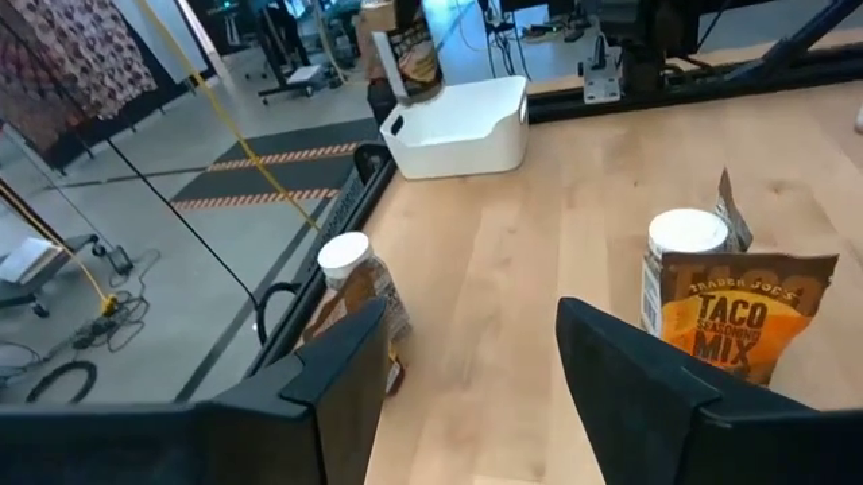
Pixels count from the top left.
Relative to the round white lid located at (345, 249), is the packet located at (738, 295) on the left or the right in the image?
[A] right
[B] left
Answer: A
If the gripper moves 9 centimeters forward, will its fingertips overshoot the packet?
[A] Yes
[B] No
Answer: B
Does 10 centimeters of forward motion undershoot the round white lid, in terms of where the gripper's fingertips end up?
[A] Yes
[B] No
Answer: A
